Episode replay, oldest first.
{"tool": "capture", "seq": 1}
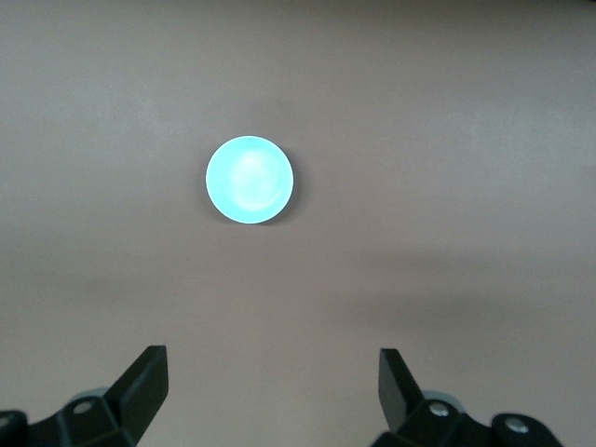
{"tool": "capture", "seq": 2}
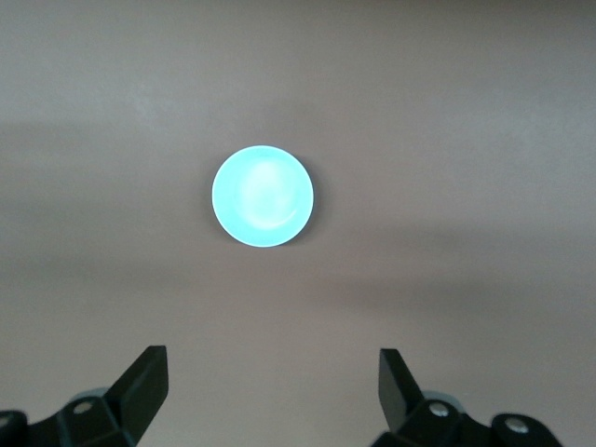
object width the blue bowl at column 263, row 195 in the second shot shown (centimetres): 12.3
